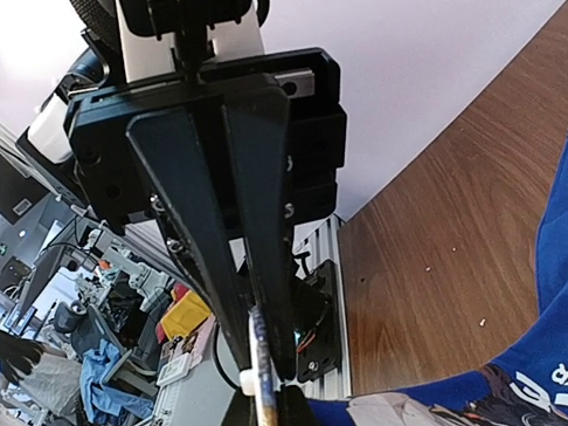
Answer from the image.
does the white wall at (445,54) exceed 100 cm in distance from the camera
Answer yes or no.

no

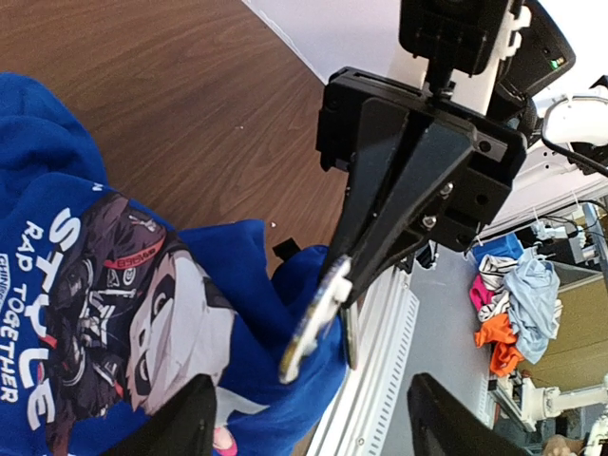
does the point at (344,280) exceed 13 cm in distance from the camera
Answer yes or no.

no

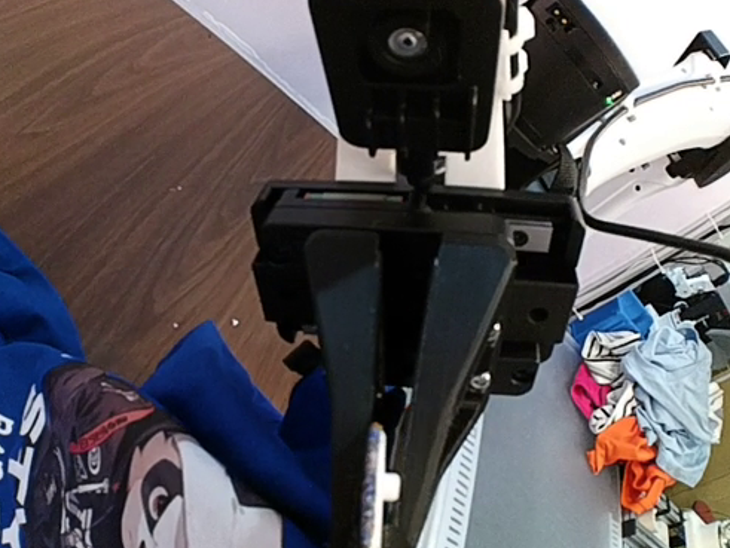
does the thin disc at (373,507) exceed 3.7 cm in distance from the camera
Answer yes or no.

yes

